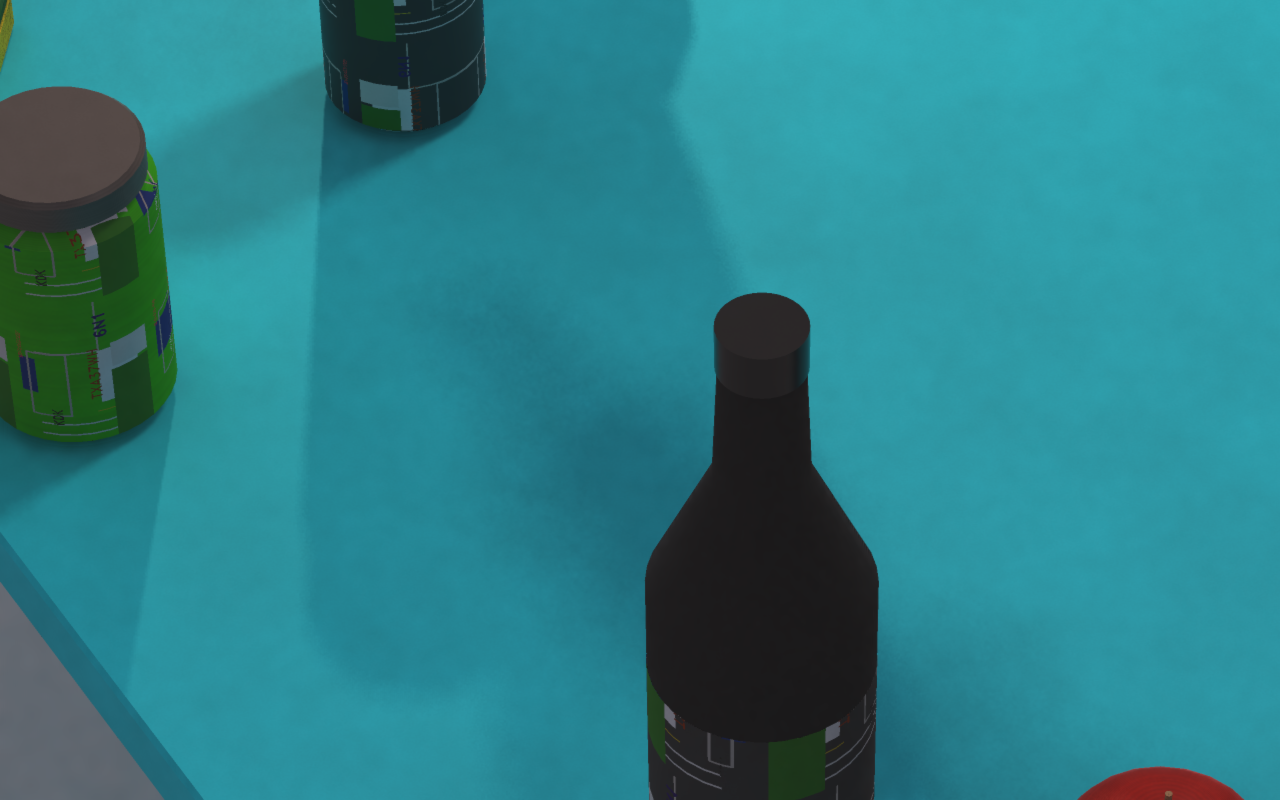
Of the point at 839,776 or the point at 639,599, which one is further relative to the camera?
the point at 639,599

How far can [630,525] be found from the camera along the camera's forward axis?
80.90 inches

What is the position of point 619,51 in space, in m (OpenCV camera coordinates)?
(-0.008, -0.143, 2.247)

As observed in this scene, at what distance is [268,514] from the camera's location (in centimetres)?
206.2

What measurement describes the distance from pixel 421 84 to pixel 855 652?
49.6 centimetres

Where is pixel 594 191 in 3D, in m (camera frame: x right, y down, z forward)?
(-0.018, -0.083, 2.187)

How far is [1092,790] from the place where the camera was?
187.3 centimetres

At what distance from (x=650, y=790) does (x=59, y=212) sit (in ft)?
1.105

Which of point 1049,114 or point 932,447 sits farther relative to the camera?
point 1049,114

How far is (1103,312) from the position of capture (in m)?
2.133

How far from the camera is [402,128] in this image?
2.205m

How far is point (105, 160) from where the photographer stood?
2018 millimetres

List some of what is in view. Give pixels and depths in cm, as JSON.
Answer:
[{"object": "jar", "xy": [80, 268], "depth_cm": 202.0}]

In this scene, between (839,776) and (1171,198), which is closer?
(839,776)

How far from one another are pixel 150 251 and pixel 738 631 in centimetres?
38.7

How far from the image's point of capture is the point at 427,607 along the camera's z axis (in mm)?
2026

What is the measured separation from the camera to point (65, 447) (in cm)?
208.9

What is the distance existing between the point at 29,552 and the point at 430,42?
277mm
